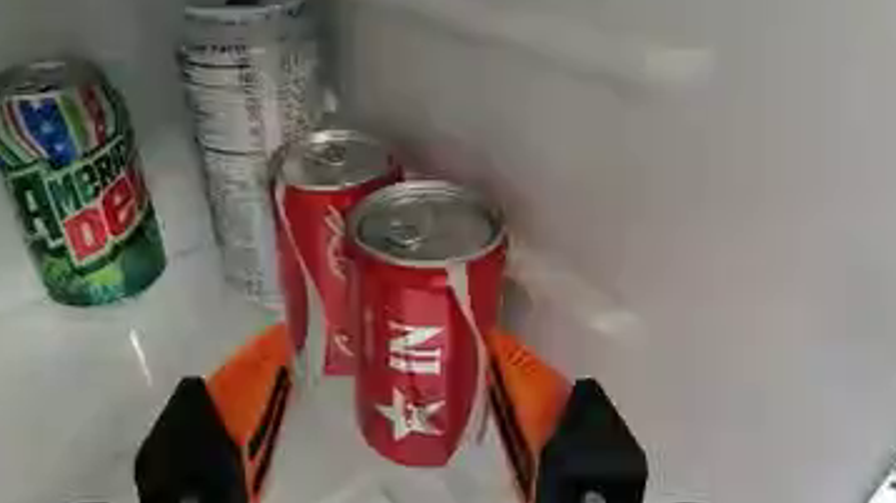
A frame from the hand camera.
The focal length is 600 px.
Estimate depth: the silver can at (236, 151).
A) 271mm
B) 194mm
A
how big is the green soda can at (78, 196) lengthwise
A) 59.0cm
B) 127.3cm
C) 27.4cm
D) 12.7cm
D
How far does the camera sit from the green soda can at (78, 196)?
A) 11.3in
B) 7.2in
A
